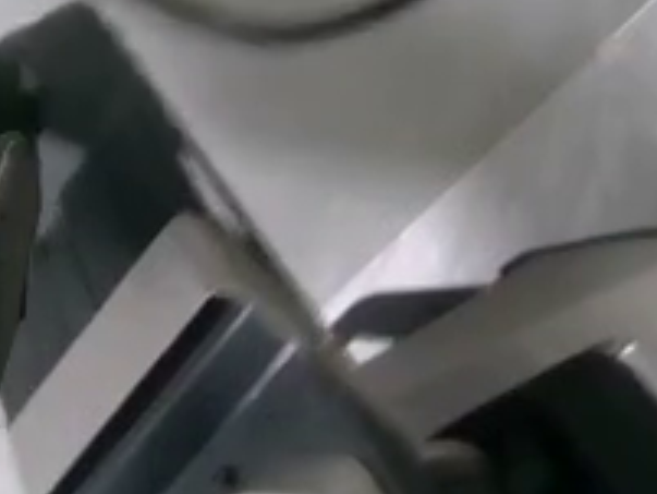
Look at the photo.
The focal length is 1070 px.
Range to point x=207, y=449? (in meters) ~0.435 m
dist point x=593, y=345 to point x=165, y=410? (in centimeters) ~24.9 cm
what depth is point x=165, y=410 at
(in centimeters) ~43.5 cm
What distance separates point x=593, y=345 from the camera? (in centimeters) ~57.1 cm
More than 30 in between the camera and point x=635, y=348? no
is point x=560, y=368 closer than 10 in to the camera no
